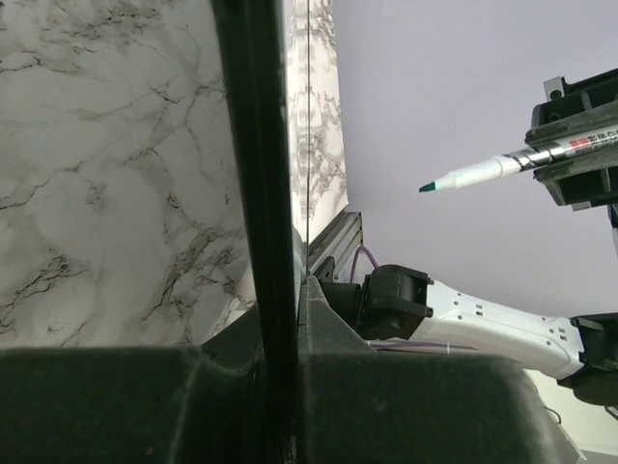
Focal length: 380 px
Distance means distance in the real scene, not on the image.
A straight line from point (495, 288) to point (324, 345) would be 75.9 centimetres long.
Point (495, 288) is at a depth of 74.4 centimetres.
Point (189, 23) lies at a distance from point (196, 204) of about 13.1 centimetres.
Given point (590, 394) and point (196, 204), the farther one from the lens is point (590, 394).
